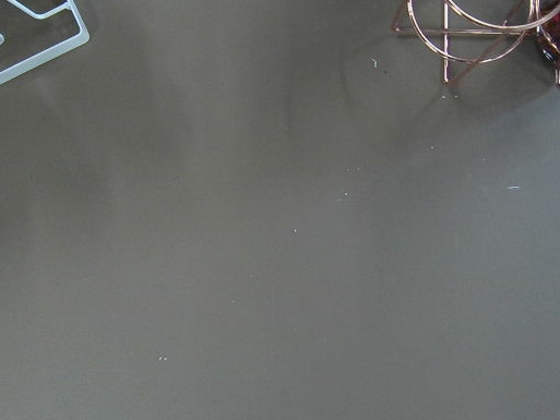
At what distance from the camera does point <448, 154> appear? 39.6 cm.
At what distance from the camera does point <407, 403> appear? 38.9 cm.
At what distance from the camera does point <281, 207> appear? 39.7 cm.
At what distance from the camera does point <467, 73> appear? 39.9 cm.
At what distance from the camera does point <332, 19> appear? 40.3 cm.
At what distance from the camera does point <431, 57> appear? 40.0 cm.
